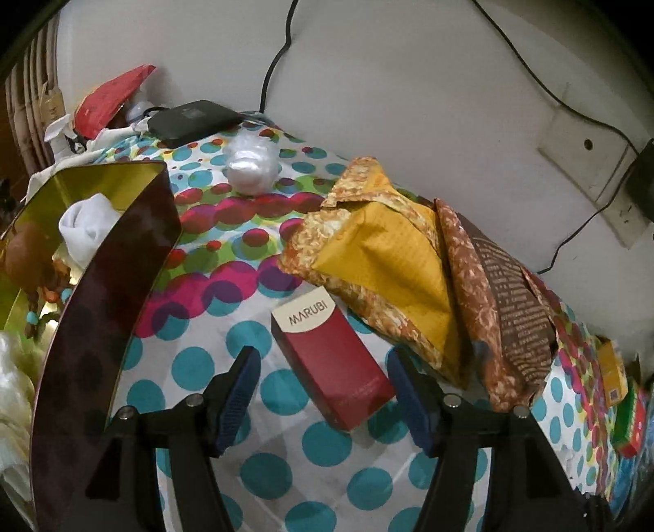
<question>How far is the red carton @ (331,360) from where the picture was taken?</question>
<answer>107mm</answer>
<question>How far does the brown bag @ (507,311) lie from the point of view of this shot?</question>
<answer>91mm</answer>
<question>What is the distance between the camera and the crinkled yellow bag @ (380,262)?</question>
<answer>124mm</answer>
